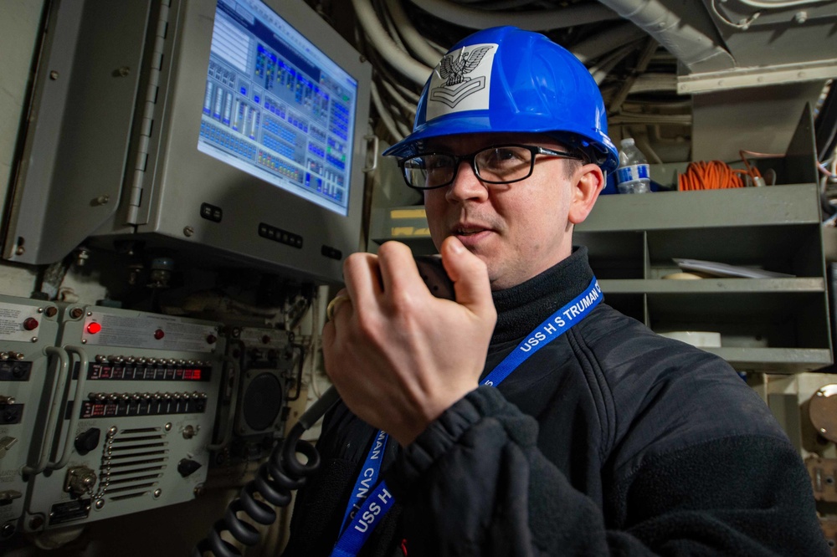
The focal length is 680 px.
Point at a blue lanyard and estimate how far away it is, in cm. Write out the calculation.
Position in the image: (379, 495)
Opposite edges: (331, 553), (598, 282)
Span in pixels = sqrt((598 - 331)^2 + (553 - 282)^2) = 380 px
True span ≈ 34.2 cm
Depth = focal length * true span / span in pixels = 680 * 34.2 / 380 = 61.2 cm
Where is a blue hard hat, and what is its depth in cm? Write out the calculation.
Position in the image: (512, 95)
Opposite edges: (425, 87), (603, 102)
Span in pixels = sqrt((603 - 425)^2 + (102 - 87)^2) = 179 px
True span ≈ 18.6 cm
Depth = focal length * true span / span in pixels = 680 * 18.6 / 179 = 70.7 cm
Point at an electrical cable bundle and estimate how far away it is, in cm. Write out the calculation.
Position in the image: (721, 175)
Opposite edges: (677, 181), (783, 155)
Span in pixels = sqrt((783 - 677)^2 + (181 - 155)^2) = 109 px
True span ≈ 18.2 cm
Depth = focal length * true span / span in pixels = 680 * 18.2 / 109 = 113.5 cm
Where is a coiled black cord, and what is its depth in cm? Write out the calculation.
Position in the image: (269, 486)
Opposite edges: (215, 554), (339, 396)
Span in pixels = sqrt((339 - 215)^2 + (554 - 396)^2) = 201 px
True span ≈ 18.4 cm
Depth = focal length * true span / span in pixels = 680 * 18.4 / 201 = 62.2 cm
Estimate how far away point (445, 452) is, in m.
0.419
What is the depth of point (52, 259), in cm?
78.6
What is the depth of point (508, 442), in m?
0.423
